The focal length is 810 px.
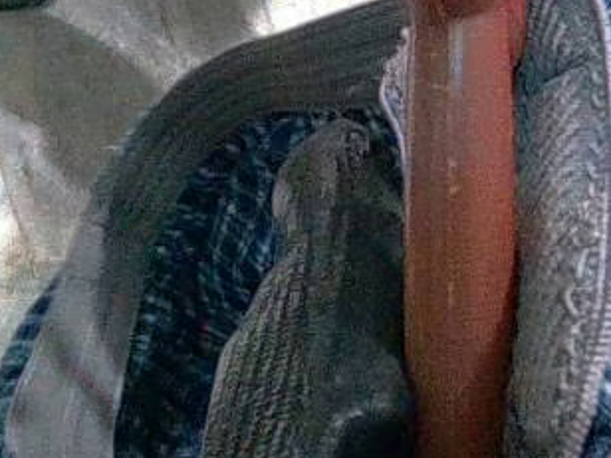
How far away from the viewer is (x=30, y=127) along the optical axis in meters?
0.792

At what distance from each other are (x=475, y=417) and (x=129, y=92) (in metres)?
0.797

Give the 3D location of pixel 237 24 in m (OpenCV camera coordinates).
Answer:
(-0.074, -0.222, 0.864)

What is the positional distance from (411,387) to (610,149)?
24mm

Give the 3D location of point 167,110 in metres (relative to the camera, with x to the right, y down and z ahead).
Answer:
(-0.037, -0.032, 0.218)

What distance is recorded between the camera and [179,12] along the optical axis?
2.773 ft

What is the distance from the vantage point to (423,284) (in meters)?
0.065

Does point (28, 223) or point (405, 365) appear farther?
point (28, 223)

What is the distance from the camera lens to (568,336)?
0.058m

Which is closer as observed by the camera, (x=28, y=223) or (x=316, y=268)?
(x=316, y=268)

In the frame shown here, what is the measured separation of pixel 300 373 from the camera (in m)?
0.064

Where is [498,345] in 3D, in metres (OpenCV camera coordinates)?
(0.015, 0.009, 0.064)

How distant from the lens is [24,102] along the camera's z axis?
79.1 centimetres

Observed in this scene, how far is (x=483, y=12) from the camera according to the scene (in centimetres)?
6.3

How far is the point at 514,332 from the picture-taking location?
0.064 metres

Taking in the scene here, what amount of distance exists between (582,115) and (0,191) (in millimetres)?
783

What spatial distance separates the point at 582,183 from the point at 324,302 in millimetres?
23

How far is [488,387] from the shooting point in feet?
0.211
